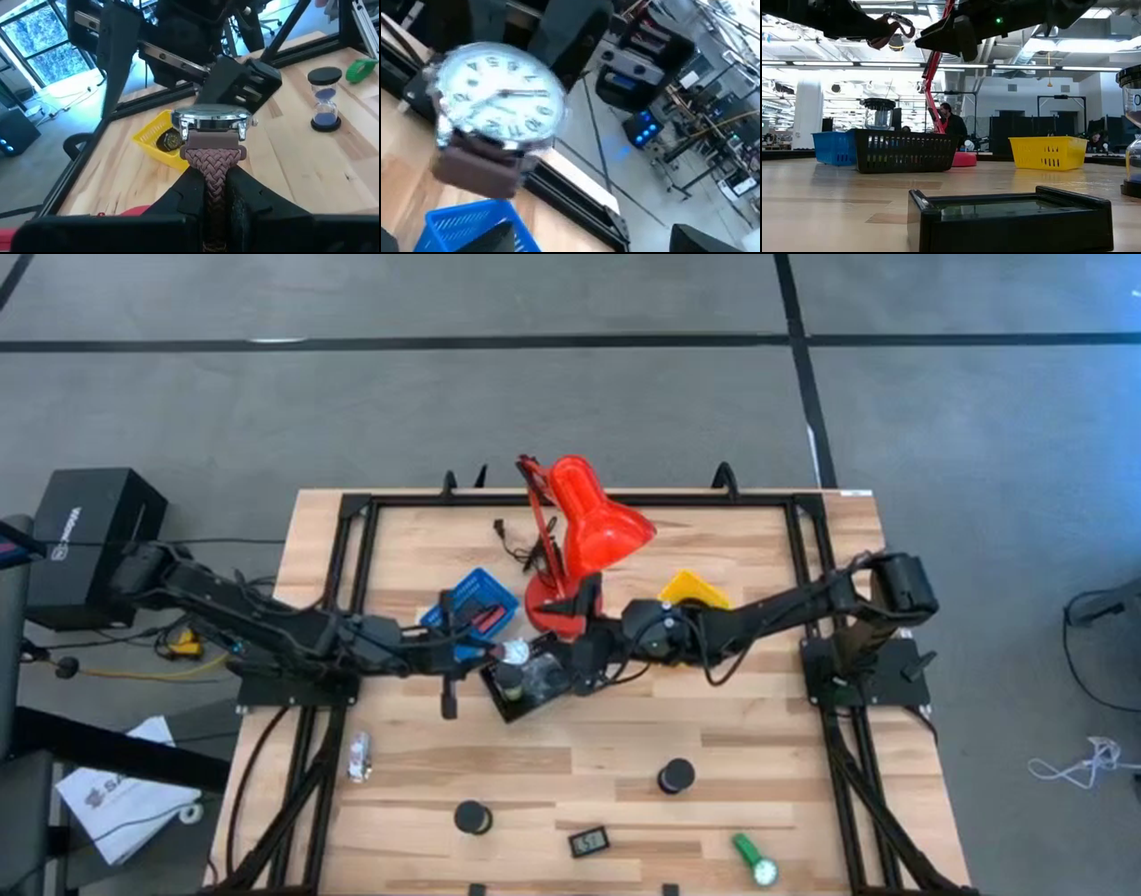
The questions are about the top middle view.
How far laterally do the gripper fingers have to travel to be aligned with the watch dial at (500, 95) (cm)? left: 2.7
